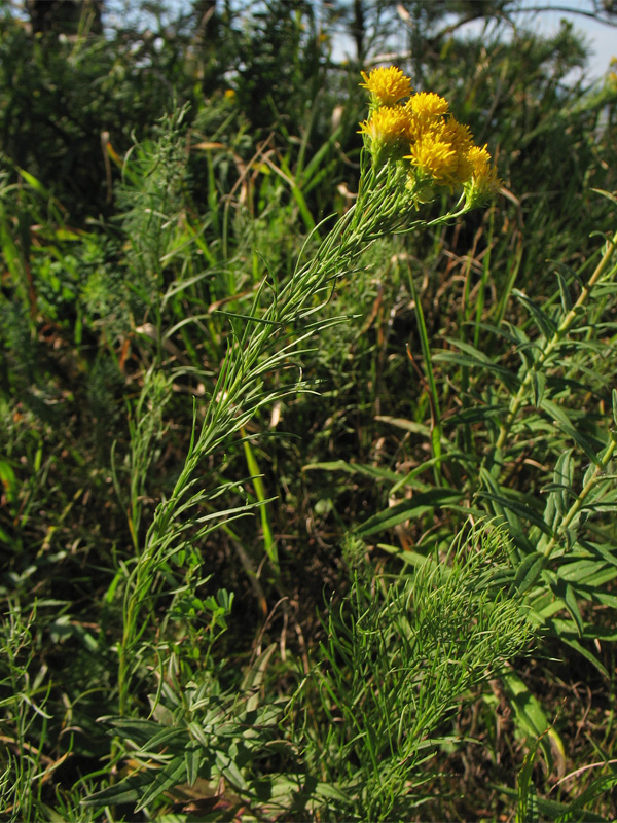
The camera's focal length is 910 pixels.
In this image, the depth of the yellow flower cluster is roughly 215 millimeters.
The longest measurement of the yellow flower cluster is around 42 millimeters.
The green leaf @ (409, 509) and the yellow flower cluster @ (424, 139) sit about 138 millimeters from each other.
